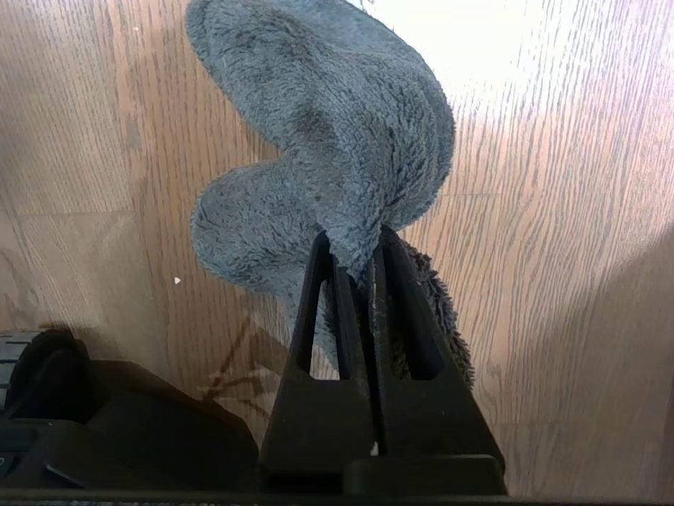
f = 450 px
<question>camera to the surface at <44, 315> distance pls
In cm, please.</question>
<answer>Roughly 50.2 centimetres.</answer>
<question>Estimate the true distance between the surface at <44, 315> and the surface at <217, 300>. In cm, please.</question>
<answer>They're about 20.5 centimetres apart.</answer>
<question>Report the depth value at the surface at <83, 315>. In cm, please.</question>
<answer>I'd say 50.4 centimetres.</answer>
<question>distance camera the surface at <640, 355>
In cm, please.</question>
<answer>Its depth is about 57.2 centimetres.</answer>
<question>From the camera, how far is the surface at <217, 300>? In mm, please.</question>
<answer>Around 502 millimetres.</answer>
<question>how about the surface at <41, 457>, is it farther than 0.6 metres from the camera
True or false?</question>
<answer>false</answer>
